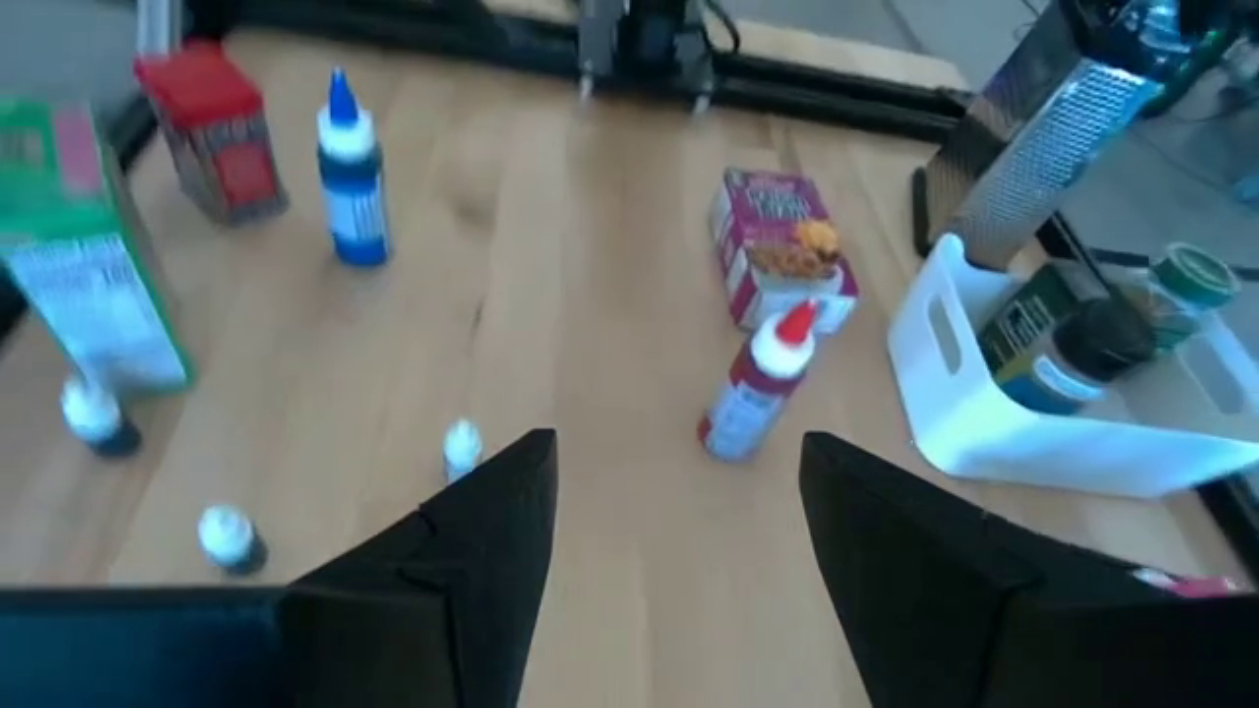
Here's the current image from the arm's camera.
### What's the grasp width for the bottle @ [776, 354]?
0.032m

### What's the range from the camera to the green box @ [75, 248]?
0.245m

### i need the depth for the bottle @ [776, 354]
0.301m

